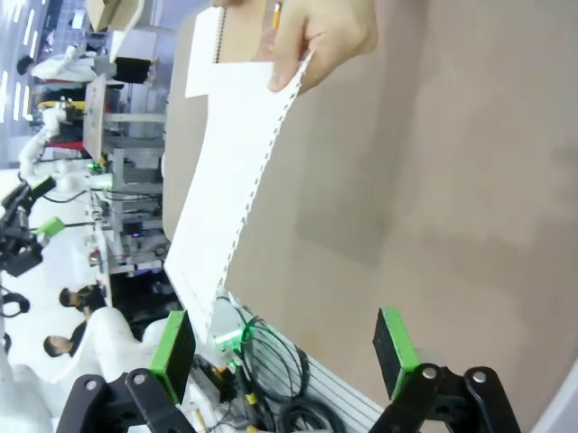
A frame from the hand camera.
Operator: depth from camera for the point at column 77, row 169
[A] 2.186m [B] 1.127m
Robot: A
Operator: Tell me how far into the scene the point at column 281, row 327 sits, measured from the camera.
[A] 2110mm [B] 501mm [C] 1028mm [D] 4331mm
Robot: B
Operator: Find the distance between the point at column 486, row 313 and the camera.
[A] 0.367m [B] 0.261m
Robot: B
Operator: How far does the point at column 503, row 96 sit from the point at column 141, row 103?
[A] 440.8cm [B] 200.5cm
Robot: A
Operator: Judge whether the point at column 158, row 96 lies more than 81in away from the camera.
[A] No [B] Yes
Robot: B
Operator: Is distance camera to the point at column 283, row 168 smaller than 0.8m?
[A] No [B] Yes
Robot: B
